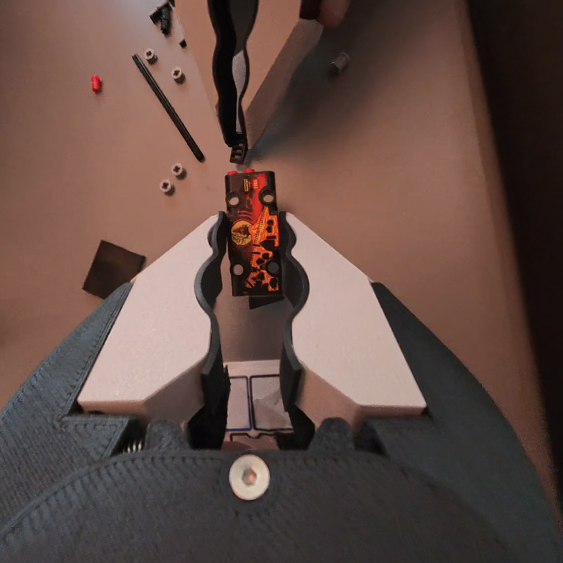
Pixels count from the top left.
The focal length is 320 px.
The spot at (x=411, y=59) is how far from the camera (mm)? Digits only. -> 165
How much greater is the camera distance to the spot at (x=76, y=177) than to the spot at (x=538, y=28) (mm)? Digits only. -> 62
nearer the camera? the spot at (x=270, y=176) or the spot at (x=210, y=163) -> spot at (x=270, y=176)
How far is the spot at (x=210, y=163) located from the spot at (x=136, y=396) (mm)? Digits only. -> 150
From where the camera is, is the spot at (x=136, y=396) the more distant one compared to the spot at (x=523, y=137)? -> no
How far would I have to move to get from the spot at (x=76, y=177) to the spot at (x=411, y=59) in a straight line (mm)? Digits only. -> 211
